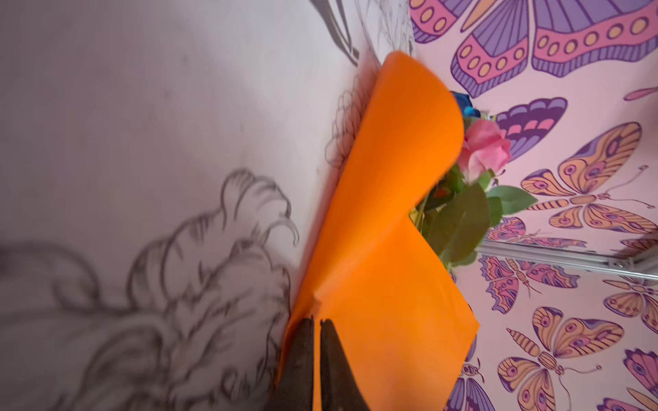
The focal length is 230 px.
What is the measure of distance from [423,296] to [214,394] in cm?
15.6

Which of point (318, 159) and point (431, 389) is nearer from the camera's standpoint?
point (318, 159)

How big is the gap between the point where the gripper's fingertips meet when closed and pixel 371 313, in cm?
5.2

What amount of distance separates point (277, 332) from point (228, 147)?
0.063 m

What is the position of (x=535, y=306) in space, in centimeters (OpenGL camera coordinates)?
(60.9, -27.3, -63.8)

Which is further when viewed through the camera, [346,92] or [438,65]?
[438,65]

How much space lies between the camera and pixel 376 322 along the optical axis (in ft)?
0.444

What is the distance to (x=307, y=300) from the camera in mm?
92

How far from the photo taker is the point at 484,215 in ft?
0.662

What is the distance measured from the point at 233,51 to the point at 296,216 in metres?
0.054

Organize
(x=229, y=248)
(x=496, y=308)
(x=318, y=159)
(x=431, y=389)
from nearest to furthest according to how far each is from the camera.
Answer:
(x=229, y=248) → (x=318, y=159) → (x=431, y=389) → (x=496, y=308)

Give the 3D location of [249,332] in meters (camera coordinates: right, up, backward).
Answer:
(-0.021, -0.039, -0.073)

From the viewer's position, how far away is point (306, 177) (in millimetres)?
95

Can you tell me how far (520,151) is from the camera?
1.235 ft

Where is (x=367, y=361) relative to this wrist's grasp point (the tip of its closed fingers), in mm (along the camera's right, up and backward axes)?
(29, -33, -34)

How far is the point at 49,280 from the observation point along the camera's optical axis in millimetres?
38

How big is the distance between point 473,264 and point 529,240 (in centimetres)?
16.2

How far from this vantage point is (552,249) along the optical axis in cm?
64.7

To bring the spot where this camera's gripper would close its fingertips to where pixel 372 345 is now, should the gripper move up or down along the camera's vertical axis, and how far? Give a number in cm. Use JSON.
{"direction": "down", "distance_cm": 2.6}

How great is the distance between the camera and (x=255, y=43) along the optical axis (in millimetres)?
70

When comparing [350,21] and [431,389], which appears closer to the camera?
[350,21]

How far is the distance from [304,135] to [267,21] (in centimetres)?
3.6

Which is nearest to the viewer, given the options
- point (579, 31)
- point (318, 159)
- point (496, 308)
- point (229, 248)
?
point (229, 248)

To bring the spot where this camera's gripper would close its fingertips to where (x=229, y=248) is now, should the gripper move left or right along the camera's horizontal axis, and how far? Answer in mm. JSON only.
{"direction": "left", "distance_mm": 24}

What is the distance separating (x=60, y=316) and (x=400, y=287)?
158 mm

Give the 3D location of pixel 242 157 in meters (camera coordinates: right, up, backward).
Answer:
(-0.022, 0.012, -0.068)

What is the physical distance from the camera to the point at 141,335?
0.049 meters
